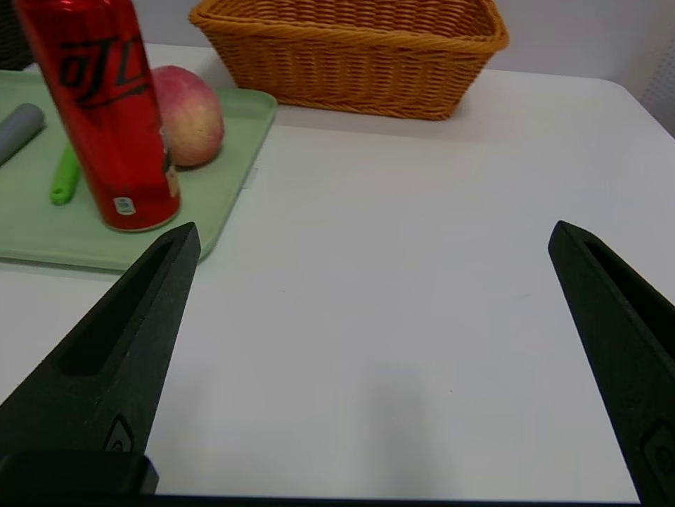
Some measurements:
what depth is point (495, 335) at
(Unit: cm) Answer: 25.5 cm
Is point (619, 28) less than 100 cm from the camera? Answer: Yes
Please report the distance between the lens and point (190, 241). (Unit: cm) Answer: 12.1 cm
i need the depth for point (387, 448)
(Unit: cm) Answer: 20.0 cm
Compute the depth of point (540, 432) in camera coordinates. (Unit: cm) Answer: 21.1 cm
